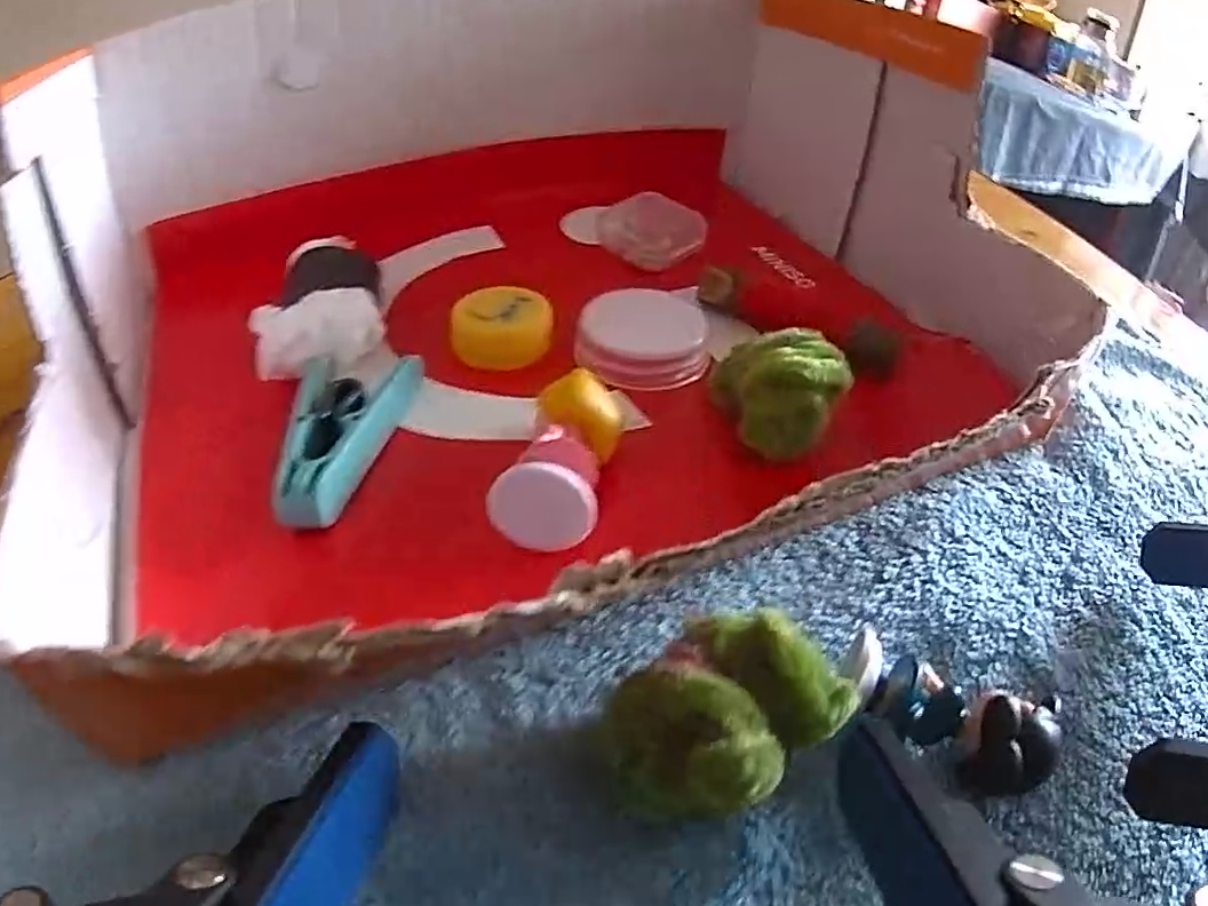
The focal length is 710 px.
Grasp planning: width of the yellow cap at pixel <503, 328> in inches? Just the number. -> 1.2
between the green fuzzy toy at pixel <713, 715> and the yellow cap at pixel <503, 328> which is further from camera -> yellow cap
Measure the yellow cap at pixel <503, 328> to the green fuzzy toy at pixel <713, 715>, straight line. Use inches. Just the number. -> 5.0
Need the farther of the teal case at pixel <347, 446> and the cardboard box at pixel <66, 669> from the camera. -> teal case
